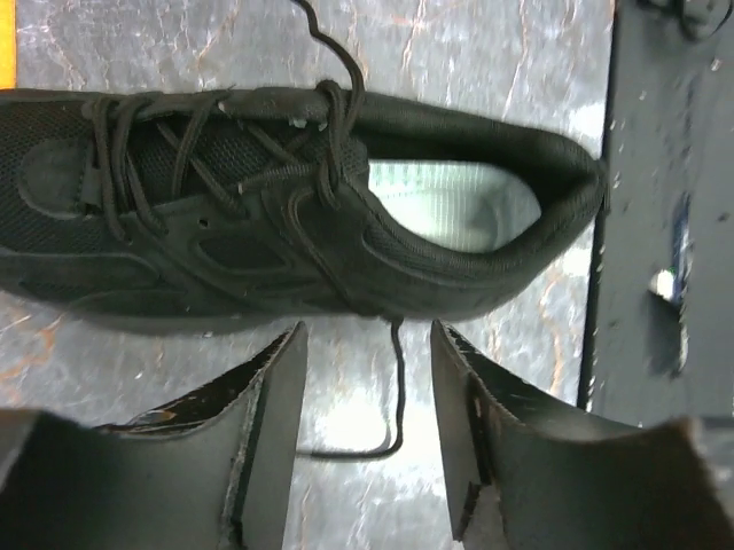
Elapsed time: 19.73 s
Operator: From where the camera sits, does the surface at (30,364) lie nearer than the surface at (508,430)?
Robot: no
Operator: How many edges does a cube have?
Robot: Twelve edges
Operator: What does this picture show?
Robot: It shows a black lace-up shoe lying on a grey marbled surface, with a pair of dark gripper fingers at the bottom edge.
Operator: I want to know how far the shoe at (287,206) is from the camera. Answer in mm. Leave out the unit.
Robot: 145
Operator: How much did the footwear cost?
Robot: The photo can't show that.
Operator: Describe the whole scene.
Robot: A dark lace-up shoe with a pale insole is on a grey, veined surface, with its loose laces trailing away above and below it. Two dark gripper fingers reach in from the bottom, and a bit of yellow-orange shows in the top left corner. On the right is a darker grey area with a few blurry objects.
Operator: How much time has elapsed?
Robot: The elapsed time is 19.73 s.
